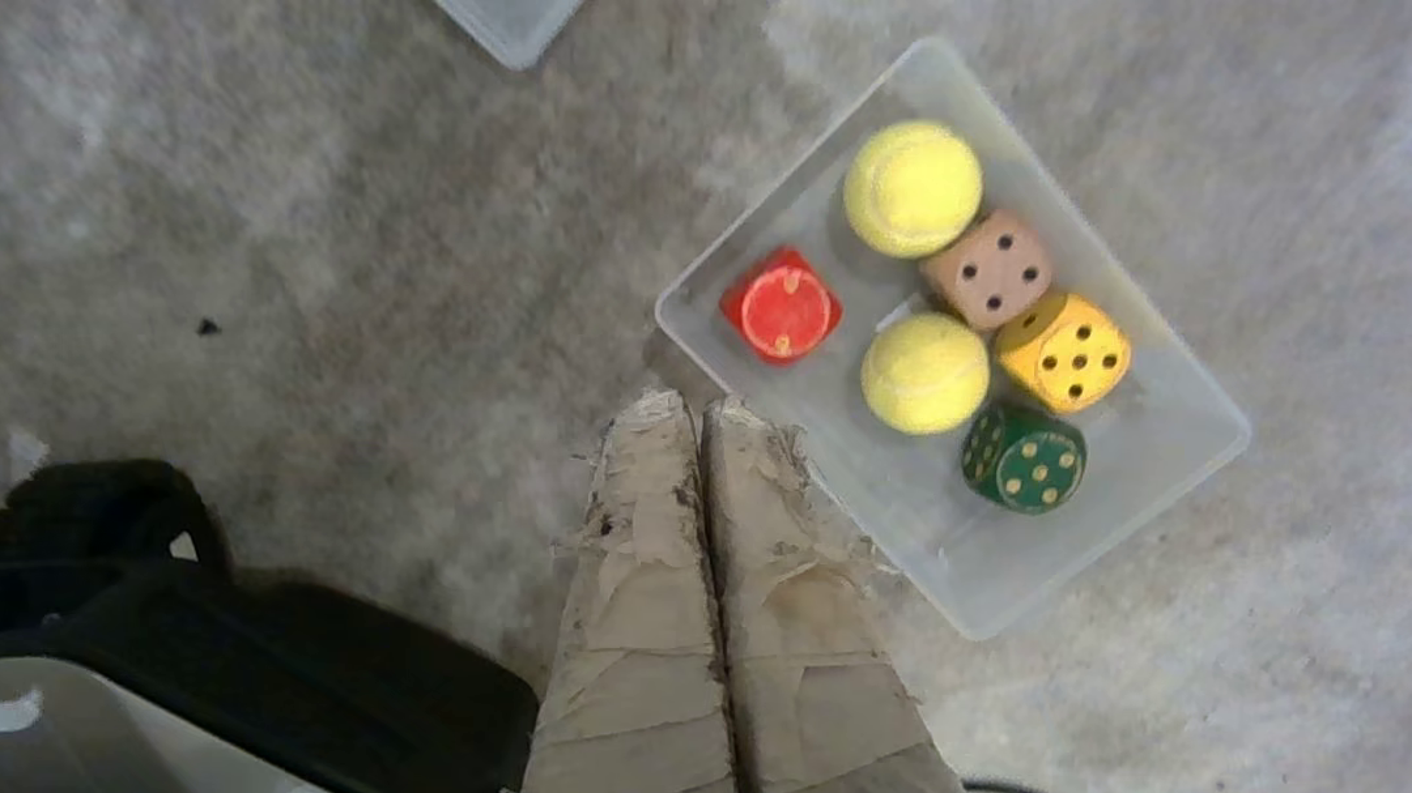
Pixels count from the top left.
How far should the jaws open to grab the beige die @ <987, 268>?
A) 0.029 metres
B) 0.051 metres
B
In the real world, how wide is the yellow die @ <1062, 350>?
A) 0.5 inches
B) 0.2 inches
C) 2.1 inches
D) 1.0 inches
C
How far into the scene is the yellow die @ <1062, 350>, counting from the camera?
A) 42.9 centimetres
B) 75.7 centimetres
A
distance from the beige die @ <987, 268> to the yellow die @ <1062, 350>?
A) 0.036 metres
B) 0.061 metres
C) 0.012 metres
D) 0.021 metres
B
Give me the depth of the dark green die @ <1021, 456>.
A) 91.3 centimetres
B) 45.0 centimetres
B
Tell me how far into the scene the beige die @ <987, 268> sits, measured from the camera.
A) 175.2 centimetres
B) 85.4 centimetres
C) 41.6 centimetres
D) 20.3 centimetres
C
